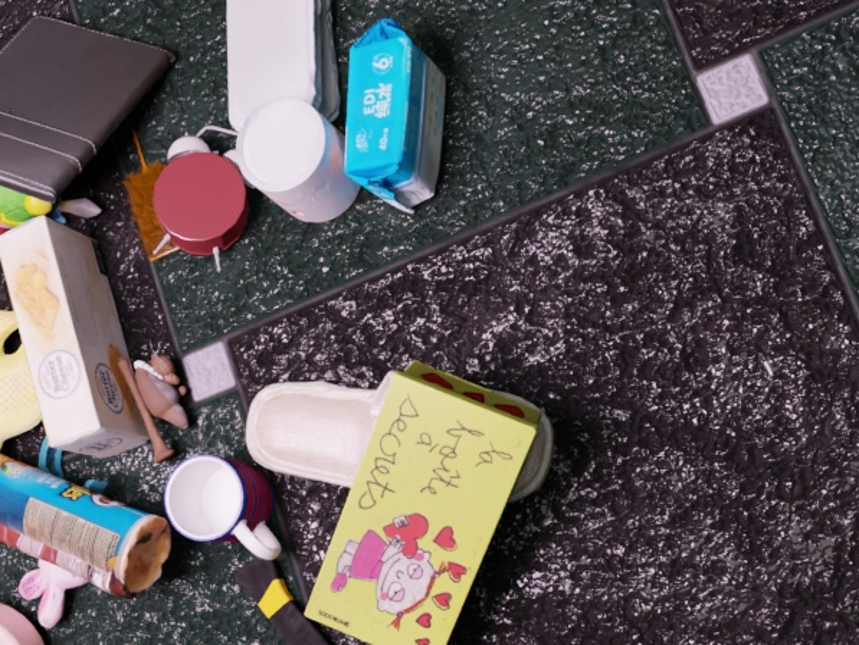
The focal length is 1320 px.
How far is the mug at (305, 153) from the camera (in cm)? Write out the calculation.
Edges: (250, 116), (348, 209)
Real size across the view: about 11.7 cm
Size in the image = sqrt((348 - 250)^2 + (209 - 116)^2) = 135 px
Distance from the camera = focal length * real size / size in the image = 1320 * 11.7 / 135 = 114.4 cm
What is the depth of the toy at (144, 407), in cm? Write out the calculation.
Edges: (114, 349), (161, 462)
Real size across the view: about 11.3 cm
Size in the image = sqrt((161 - 114)^2 + (462 - 349)^2) = 122 px
Distance from the camera = focal length * real size / size in the image = 1320 * 11.3 / 122 = 122.3 cm
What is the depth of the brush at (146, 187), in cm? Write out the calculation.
Edges: (136, 131), (157, 259)
Real size across the view: about 12.2 cm
Size in the image = sqrt((157 - 136)^2 + (259 - 131)^2) = 130 px
Distance from the camera = focal length * real size / size in the image = 1320 * 12.2 / 130 = 123.9 cm
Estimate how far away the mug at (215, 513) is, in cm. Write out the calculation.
Edges: (164, 506), (271, 506)
Real size across the view: about 9.5 cm
Size in the image = 271 - 164 = 107 px
Distance from the camera = focal length * real size / size in the image = 1320 * 9.5 / 107 = 117.2 cm
